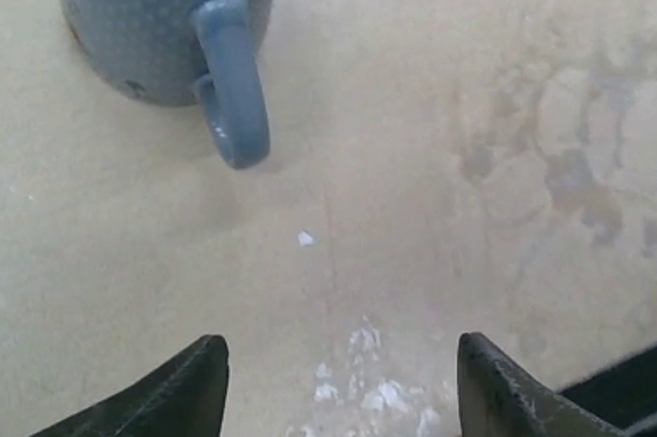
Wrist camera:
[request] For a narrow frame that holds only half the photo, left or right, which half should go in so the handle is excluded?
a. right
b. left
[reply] a.
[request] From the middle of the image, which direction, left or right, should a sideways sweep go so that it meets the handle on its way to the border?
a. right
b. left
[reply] b.
